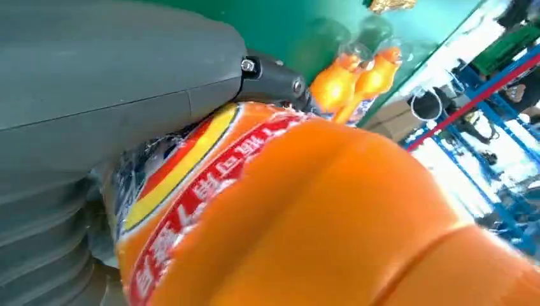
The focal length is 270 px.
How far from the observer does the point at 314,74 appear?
481 millimetres

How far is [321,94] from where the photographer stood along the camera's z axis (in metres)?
0.457

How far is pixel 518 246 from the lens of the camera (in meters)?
2.310

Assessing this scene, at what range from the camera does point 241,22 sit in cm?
30.2
